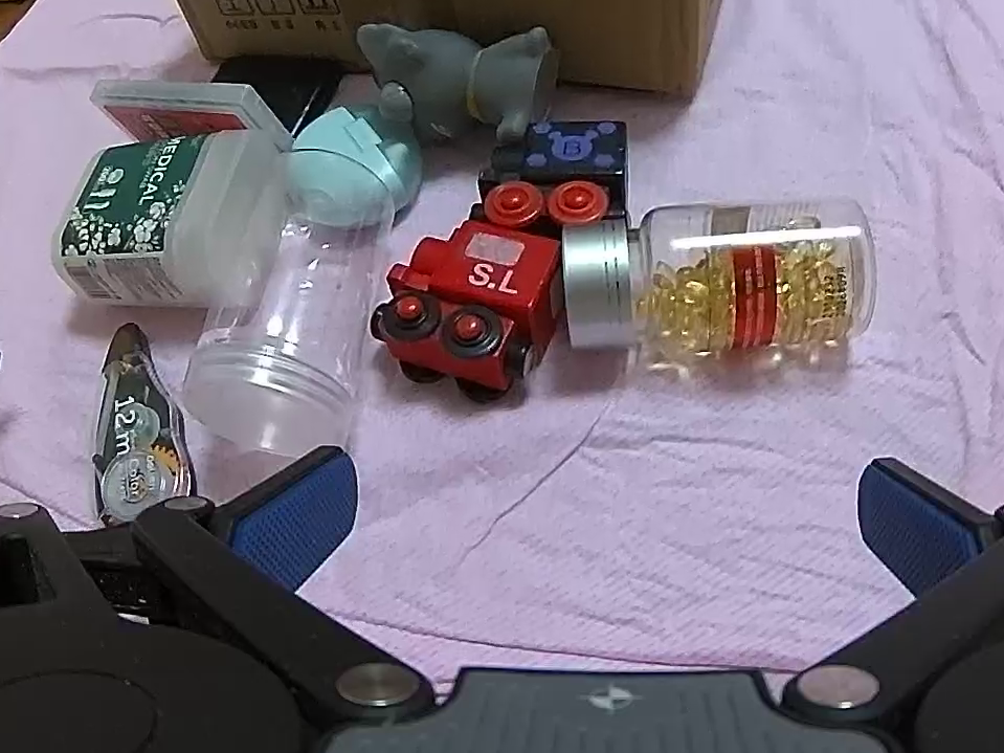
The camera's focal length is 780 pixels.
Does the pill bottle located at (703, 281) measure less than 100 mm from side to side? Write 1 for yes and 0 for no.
1
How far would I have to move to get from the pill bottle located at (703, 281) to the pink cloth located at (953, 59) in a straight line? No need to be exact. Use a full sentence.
The vector from the pill bottle located at (703, 281) to the pink cloth located at (953, 59) has a length of 196 mm.
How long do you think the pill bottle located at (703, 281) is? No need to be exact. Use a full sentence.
The longest measurement of the pill bottle located at (703, 281) is around 91 mm.
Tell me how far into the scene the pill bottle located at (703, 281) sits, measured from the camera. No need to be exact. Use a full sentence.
From the lens, the pill bottle located at (703, 281) is about 222 mm away.
